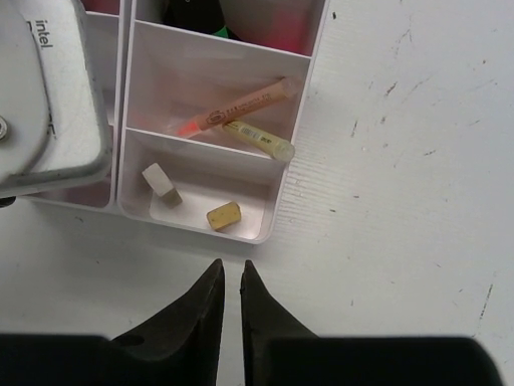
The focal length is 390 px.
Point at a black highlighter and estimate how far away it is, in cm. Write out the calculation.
Pixel: (196, 11)
Edges: (172, 12), (219, 3)
Size in the image = √((219 − 172)² + (12 − 3)²) = 48 px
Real size ≈ 2.6 cm
Distance = focal length × real size / size in the image = 390 × 2.6 / 48 = 21.1 cm
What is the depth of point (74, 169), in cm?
8.2
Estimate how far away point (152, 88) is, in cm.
24.8
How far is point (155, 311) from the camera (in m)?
0.30
